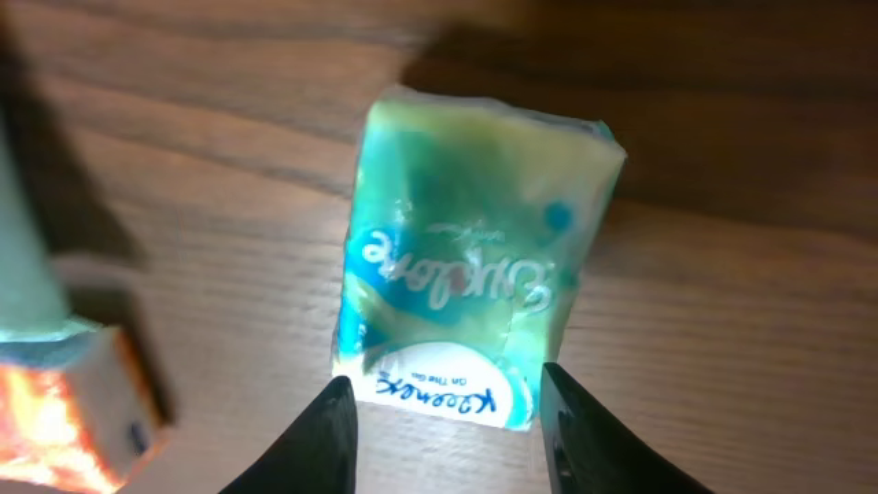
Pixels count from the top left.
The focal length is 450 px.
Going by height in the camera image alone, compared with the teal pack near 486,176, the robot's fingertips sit lower.
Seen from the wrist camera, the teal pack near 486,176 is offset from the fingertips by 10 millimeters right.
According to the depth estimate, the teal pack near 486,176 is 84 millimeters from the camera.
